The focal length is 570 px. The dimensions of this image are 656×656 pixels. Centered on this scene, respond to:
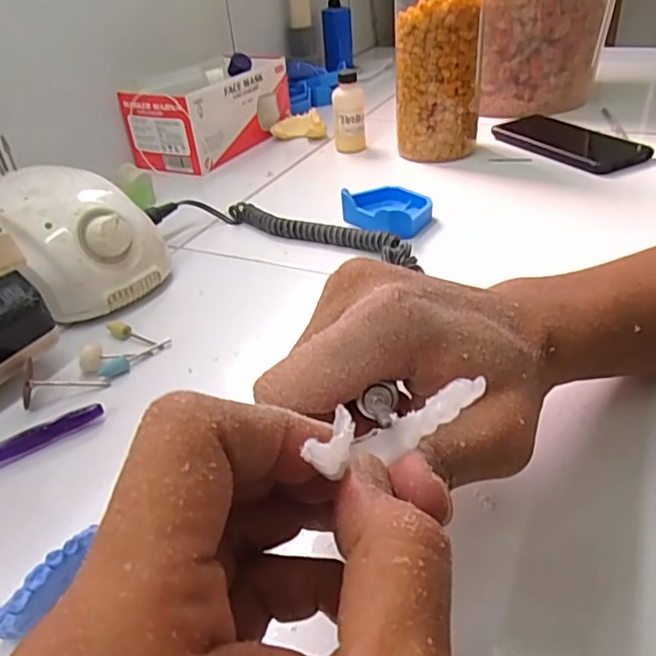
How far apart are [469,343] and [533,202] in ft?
1.375

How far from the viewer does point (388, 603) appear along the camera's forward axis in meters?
0.118

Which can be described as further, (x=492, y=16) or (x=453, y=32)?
(x=492, y=16)

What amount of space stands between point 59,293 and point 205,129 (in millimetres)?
312

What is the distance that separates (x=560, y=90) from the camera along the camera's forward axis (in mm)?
717

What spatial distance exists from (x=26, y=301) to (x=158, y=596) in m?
0.293

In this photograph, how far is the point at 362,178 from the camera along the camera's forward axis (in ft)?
2.135

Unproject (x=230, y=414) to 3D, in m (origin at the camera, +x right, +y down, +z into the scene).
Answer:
(-0.022, 0.019, 0.126)

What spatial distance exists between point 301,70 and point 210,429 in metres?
0.821

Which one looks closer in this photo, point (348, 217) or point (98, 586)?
point (98, 586)

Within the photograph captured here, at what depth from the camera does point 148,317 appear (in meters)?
0.408

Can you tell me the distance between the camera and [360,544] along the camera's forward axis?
0.422 ft

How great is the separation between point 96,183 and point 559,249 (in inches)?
17.56

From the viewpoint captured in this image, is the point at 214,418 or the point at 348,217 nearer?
the point at 214,418

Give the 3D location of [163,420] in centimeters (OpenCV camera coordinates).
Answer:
(-3.4, 1.9, 11.9)

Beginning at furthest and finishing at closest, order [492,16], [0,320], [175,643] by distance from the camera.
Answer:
[492,16] → [0,320] → [175,643]

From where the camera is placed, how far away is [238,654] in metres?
0.106

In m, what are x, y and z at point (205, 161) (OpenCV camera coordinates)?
(-0.139, -0.188, 0.644)

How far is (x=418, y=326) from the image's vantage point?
189 millimetres

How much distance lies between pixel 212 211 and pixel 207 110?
162 mm

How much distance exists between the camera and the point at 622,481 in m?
0.266

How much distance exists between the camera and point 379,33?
1.188 metres

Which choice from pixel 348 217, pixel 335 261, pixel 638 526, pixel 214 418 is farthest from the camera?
pixel 348 217
